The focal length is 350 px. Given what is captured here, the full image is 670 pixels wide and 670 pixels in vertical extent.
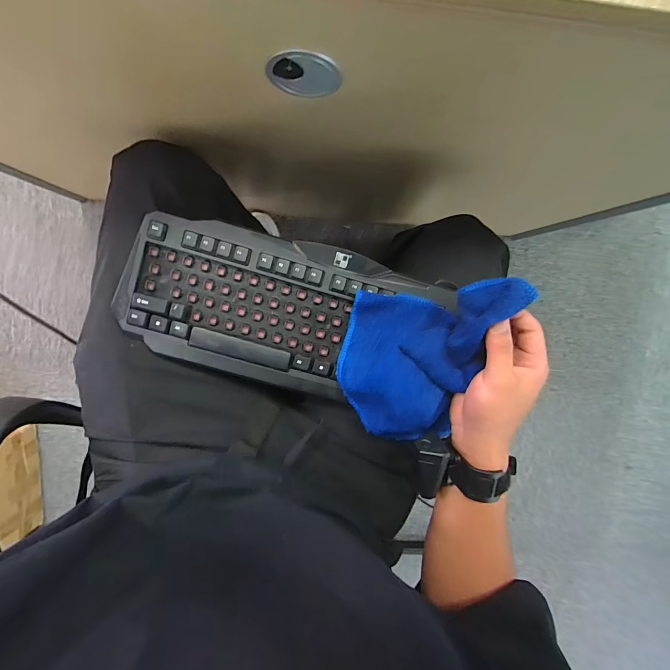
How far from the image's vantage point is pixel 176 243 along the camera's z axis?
0.393 metres

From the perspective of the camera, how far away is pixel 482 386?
1.042 ft

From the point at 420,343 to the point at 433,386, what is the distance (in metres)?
0.049

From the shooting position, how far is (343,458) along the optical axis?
45.1 centimetres

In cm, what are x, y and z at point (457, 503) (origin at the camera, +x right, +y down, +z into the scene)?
(12.7, 17.5, 36.4)

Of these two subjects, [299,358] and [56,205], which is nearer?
[299,358]

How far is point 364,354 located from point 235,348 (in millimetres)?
150

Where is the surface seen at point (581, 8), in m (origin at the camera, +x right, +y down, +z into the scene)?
(0.149, -0.197, 0.211)

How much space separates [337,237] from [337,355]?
627 millimetres

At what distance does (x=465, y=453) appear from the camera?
350mm

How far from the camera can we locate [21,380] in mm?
941

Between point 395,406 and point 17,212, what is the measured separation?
108.6cm

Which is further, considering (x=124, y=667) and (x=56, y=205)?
(x=56, y=205)

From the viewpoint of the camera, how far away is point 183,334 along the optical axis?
39.8 centimetres

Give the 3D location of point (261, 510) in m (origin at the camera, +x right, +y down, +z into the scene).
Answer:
(-0.071, 0.168, 0.335)

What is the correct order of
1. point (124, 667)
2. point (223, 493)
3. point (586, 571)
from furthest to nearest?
point (586, 571) → point (223, 493) → point (124, 667)

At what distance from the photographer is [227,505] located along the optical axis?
0.334m

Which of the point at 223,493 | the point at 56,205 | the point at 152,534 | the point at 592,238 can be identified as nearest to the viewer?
the point at 152,534

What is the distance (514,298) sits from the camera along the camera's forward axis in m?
0.295

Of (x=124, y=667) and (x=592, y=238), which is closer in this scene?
(x=124, y=667)

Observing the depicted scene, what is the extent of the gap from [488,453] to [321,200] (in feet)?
2.511

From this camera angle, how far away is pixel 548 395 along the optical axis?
112.8cm

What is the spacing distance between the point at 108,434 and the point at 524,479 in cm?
113.3
